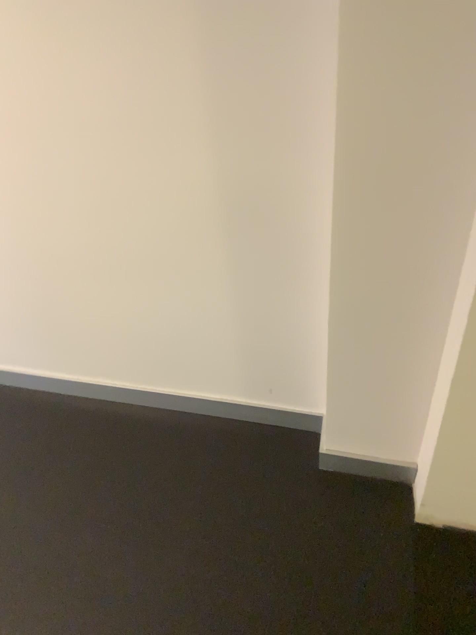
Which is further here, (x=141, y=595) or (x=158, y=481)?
(x=158, y=481)

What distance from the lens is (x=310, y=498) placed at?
1460 mm

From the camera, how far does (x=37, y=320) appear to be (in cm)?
164

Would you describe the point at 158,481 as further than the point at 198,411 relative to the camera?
No

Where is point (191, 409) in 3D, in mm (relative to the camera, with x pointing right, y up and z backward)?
(-156, -304, -1712)

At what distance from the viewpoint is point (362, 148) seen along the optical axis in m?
0.91

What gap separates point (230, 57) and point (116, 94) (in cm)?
26

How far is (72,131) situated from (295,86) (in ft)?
1.70

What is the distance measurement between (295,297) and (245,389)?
15.8 inches

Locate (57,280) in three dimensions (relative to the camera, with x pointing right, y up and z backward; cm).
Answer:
(-52, 10, -150)

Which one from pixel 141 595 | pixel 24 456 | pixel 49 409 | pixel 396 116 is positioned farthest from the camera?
pixel 49 409

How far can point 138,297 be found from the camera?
1.47 metres

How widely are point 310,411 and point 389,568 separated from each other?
47 cm

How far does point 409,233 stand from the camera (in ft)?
3.28

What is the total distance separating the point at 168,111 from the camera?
1088mm

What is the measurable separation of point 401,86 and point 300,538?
1.09m

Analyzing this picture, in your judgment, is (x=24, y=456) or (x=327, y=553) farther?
(x=24, y=456)

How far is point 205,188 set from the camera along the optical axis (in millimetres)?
1185

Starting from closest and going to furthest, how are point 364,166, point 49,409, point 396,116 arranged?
1. point 396,116
2. point 364,166
3. point 49,409

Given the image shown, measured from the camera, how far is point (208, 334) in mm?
1493

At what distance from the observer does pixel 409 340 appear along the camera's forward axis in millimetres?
1164

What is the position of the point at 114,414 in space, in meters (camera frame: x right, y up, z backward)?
(-0.41, -0.33, -1.75)

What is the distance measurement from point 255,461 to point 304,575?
357 mm
